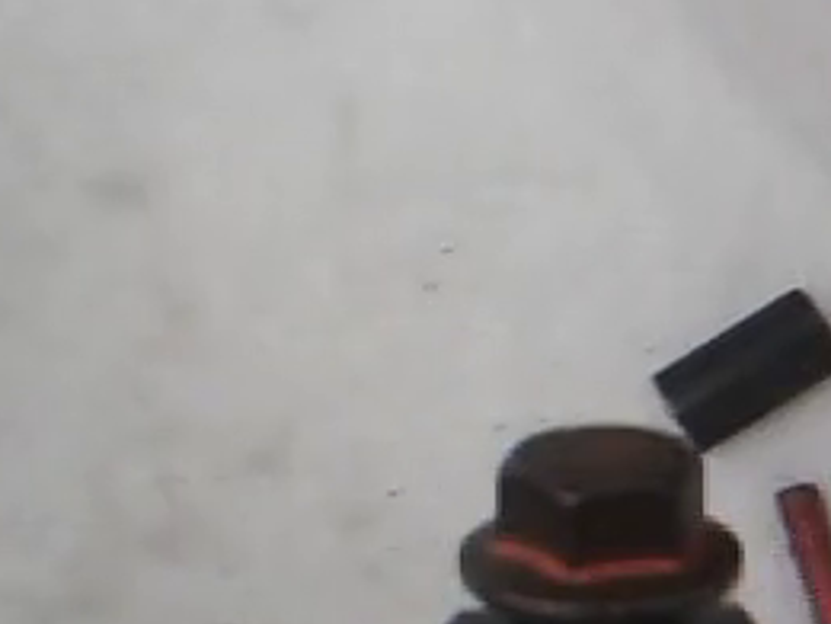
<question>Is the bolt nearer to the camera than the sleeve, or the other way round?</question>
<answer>The bolt</answer>
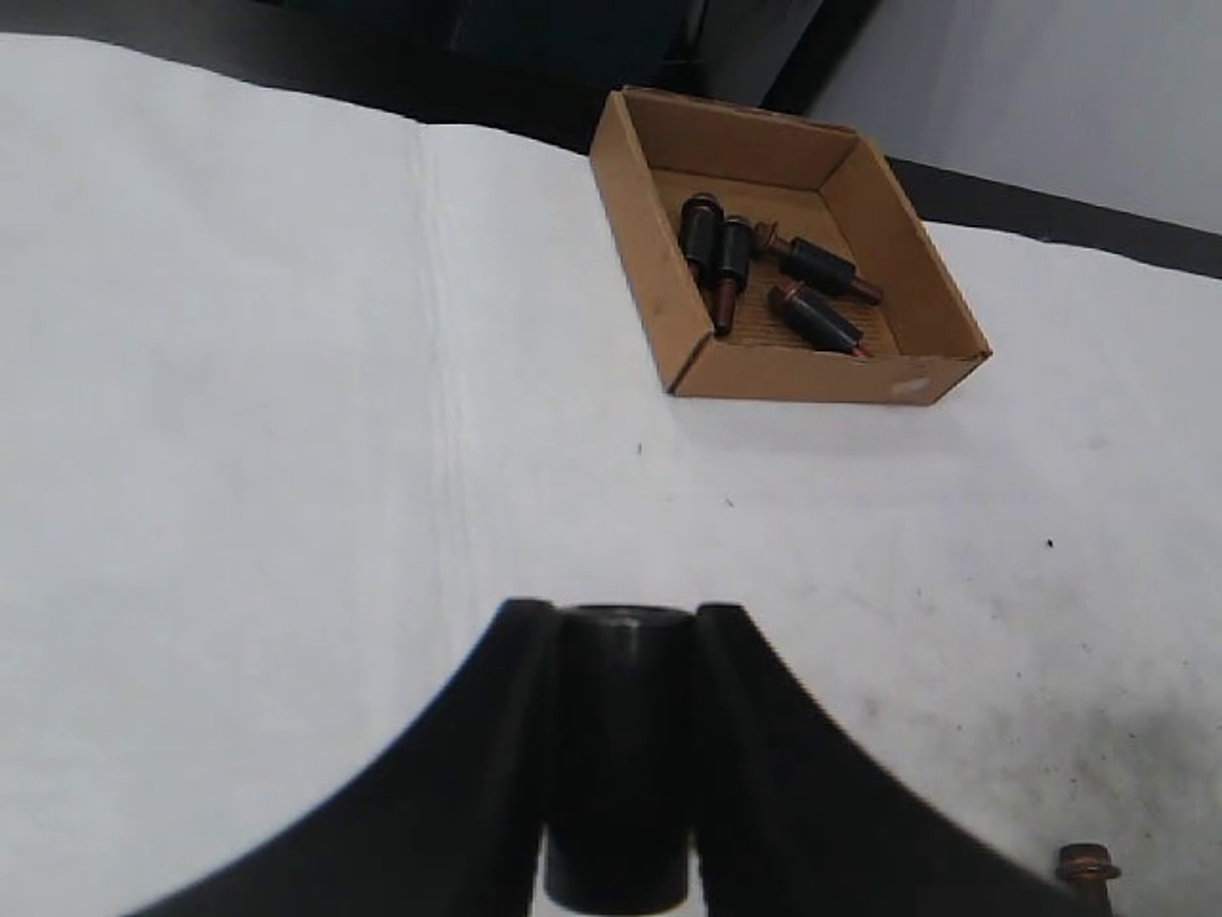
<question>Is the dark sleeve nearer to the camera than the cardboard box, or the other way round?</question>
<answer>The dark sleeve</answer>
